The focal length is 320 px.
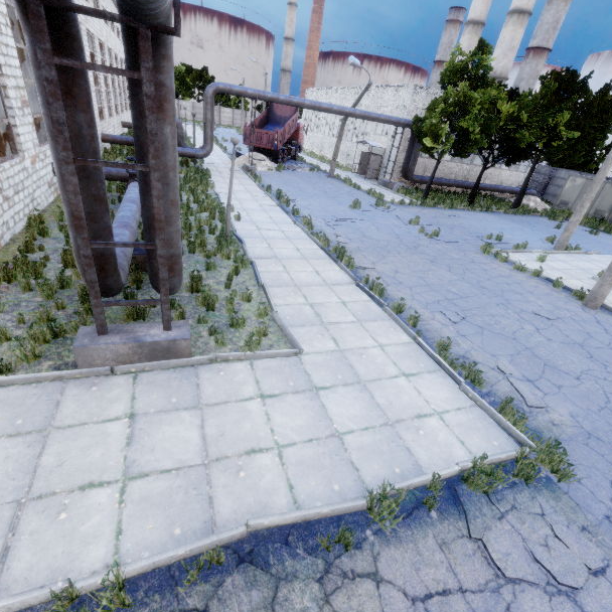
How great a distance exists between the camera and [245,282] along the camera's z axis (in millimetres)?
9099

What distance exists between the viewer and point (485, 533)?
158 inches

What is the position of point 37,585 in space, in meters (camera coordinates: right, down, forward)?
(-2.57, 2.67, 3.01)

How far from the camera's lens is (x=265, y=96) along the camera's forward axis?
21.9m

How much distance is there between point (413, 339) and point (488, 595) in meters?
4.94

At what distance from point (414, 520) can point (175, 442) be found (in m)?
3.35

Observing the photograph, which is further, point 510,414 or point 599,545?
point 510,414

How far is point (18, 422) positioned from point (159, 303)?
2.46 metres

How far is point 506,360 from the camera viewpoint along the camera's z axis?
7524 mm

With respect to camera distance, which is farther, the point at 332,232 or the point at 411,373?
the point at 332,232

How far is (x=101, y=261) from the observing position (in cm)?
506

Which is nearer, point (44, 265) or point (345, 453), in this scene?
point (345, 453)

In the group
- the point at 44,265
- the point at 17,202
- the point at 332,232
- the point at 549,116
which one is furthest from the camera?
the point at 549,116

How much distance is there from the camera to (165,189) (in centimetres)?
486

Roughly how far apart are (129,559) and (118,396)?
2419mm

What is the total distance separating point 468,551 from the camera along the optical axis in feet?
12.7

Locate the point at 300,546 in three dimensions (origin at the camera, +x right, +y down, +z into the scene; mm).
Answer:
(-66, 2755, 3642)

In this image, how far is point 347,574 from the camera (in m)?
3.48

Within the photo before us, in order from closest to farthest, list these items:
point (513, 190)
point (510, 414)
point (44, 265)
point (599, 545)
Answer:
point (599, 545) → point (510, 414) → point (44, 265) → point (513, 190)

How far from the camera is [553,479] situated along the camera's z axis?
16.3 feet

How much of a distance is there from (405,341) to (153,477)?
581 centimetres

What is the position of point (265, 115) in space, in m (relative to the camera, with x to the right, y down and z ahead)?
(-4.06, -18.87, 32.22)

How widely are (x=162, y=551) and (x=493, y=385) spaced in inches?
257
